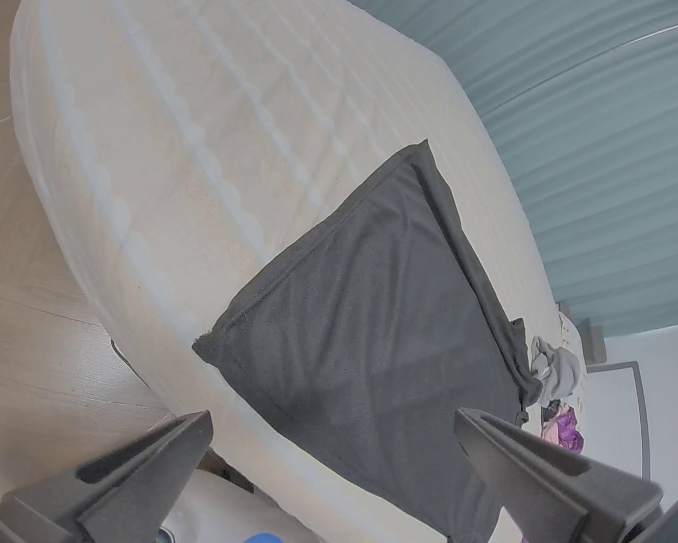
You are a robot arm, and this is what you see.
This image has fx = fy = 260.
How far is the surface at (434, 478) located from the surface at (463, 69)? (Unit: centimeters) approx. 179.0 cm
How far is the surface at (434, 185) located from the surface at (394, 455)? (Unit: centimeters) approx. 35.5 cm
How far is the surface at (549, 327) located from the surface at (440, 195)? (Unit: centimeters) approx. 98.2 cm
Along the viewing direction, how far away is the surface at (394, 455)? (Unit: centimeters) approx. 21.2 cm
